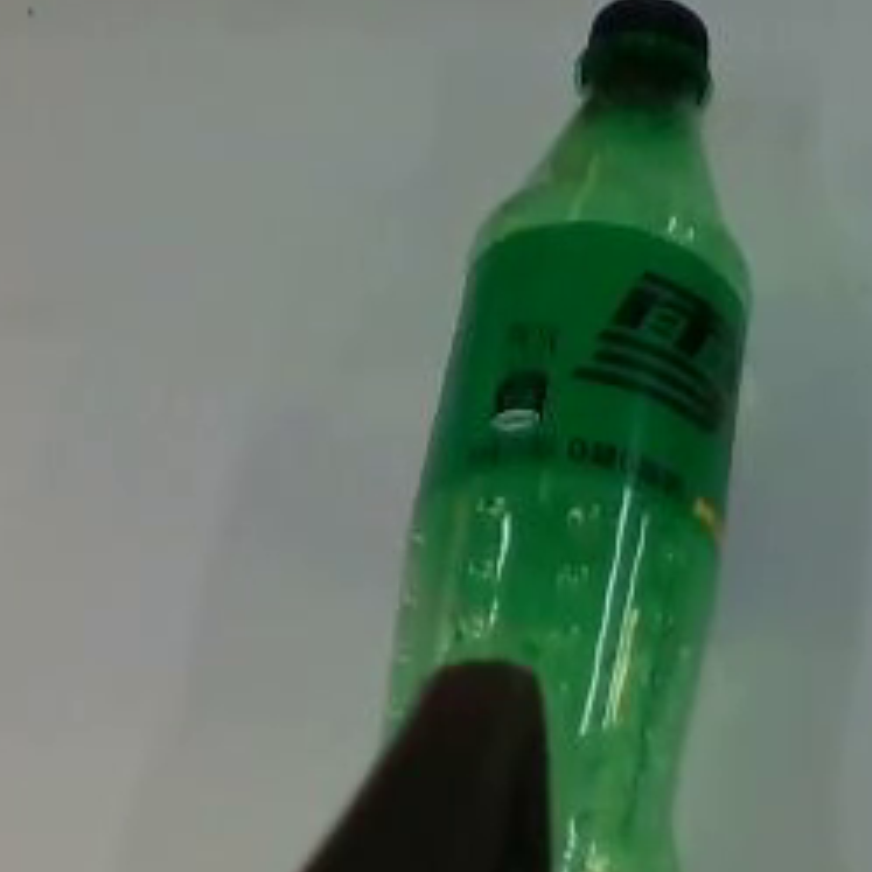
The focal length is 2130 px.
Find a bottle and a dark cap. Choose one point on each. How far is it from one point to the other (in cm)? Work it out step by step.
Bottle: pixel (562, 562), depth ≈ 38.1 cm
Dark cap: pixel (649, 36), depth ≈ 48.4 cm
Gap across the image ≈ 10.4 cm
Depth gap = 48.4 - 38.1 = 10.3 cm
Distance = sqrt(gap across the image^2 + depth gap^2) = sqrt(10.4^2 + 10.3^2) = 14.6 cm
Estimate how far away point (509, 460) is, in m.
0.394
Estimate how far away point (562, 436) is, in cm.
39.5
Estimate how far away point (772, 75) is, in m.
0.537
